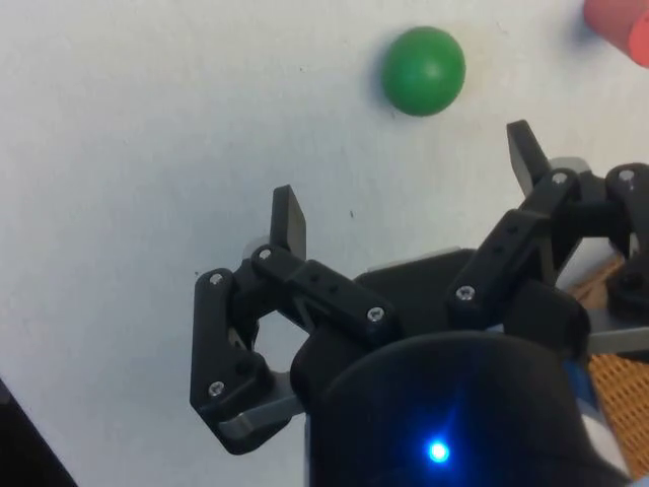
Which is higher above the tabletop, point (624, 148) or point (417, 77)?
point (417, 77)
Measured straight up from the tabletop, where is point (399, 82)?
3.7 centimetres
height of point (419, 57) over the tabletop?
3.9 centimetres
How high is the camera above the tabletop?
34.5 centimetres
